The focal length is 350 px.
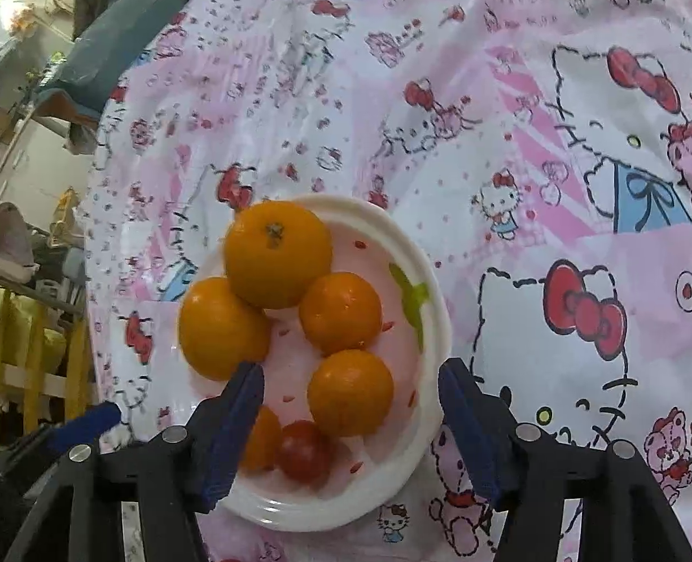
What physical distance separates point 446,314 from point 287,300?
0.281 ft

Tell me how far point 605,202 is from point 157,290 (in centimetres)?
32.5

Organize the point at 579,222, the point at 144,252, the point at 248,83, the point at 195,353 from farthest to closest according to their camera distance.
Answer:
the point at 248,83
the point at 144,252
the point at 195,353
the point at 579,222

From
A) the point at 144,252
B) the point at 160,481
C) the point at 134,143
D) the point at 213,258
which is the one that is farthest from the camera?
the point at 134,143

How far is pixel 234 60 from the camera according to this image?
1.090 ft

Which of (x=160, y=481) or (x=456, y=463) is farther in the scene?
(x=456, y=463)

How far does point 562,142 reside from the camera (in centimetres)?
15.0

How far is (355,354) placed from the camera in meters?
0.159

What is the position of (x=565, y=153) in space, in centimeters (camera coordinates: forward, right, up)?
(14.8, 11.5, 6.7)

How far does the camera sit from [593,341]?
0.118 m

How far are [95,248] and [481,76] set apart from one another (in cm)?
45.8

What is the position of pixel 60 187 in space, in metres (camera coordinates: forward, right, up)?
(1.700, -1.931, 0.623)

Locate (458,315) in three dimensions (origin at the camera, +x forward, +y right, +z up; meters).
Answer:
(0.160, 0.054, -0.017)

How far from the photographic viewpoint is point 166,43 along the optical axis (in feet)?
1.117

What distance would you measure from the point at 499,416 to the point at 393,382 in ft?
0.300

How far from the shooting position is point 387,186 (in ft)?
0.670

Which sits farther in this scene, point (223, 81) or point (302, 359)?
point (223, 81)

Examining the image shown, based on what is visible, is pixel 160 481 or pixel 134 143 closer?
pixel 160 481

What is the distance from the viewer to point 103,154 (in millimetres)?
347

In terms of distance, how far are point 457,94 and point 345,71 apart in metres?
0.094

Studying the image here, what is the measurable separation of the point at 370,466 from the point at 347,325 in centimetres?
7.2

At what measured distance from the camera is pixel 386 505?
14.7 centimetres

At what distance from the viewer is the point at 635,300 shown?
114 mm
